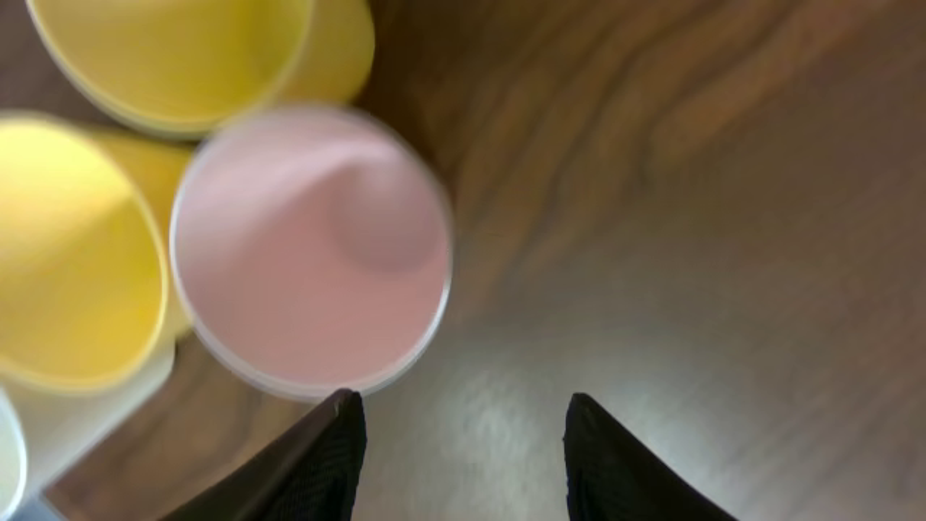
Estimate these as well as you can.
In the tool frame, the cup at column 178, row 64's up/down displacement from the approach line is 6.6 centimeters up.
Relative to the jaws, the side-to-side position of the cup at column 178, row 64 is 8.7 centimeters left.
With the gripper as reference, the yellow bowl at column 91, row 310 sits to the left.
